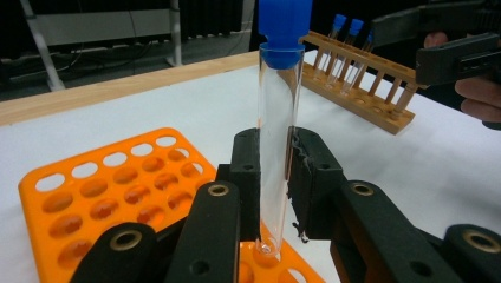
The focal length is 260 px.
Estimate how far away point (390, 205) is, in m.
0.065
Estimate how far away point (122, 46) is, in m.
1.992
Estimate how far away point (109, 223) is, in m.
0.165
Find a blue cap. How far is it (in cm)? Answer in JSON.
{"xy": [284, 14], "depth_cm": 6.1}
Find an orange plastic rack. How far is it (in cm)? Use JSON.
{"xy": [132, 181], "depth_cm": 19.4}
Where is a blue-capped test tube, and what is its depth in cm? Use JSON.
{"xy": [356, 26], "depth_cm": 38.5}
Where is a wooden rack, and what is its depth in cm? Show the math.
Position in the image: (386, 114)
Opposite edges: (344, 107), (368, 53)
Size in the image = √((368 - 344)² + (107 - 53)²) = 59 px
Real size ≈ 8.9 cm
Depth = focal length × real size / size in the image = 260 × 8.9 / 59 = 39.2 cm
